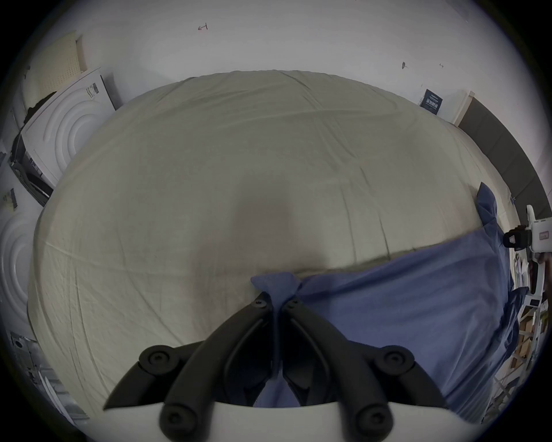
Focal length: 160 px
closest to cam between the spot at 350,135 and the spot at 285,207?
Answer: The spot at 285,207.
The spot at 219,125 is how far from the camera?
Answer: 8in.
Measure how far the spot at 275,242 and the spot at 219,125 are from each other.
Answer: 8in.
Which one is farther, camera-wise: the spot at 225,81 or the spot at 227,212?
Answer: The spot at 225,81.
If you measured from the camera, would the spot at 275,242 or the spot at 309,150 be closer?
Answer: The spot at 275,242.
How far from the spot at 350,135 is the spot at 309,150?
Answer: 3in.
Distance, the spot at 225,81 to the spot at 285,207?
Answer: 20in.
